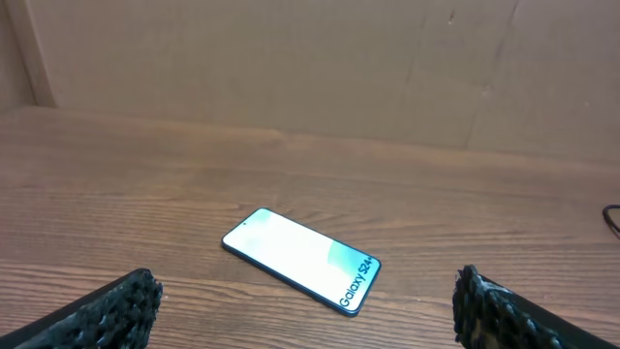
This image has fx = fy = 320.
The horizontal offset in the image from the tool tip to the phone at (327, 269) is 1.7 centimetres right.
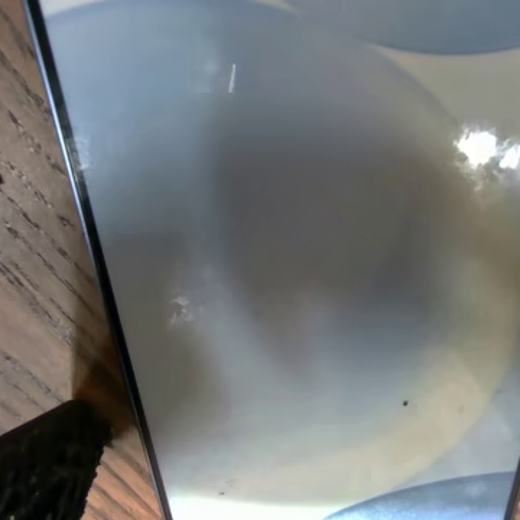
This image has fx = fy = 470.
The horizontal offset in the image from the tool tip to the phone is 0.3 centimetres right.
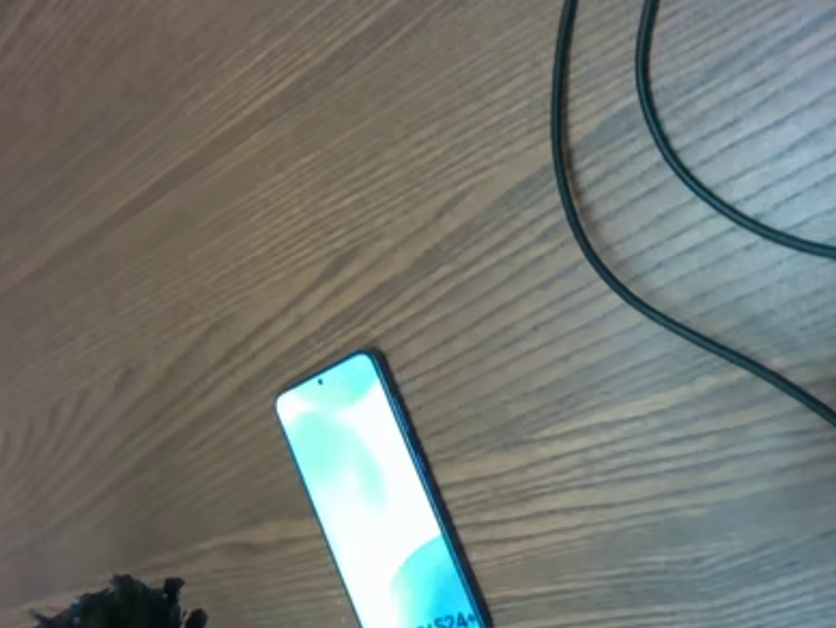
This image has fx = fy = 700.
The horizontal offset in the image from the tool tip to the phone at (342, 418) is 9.4 centimetres left.
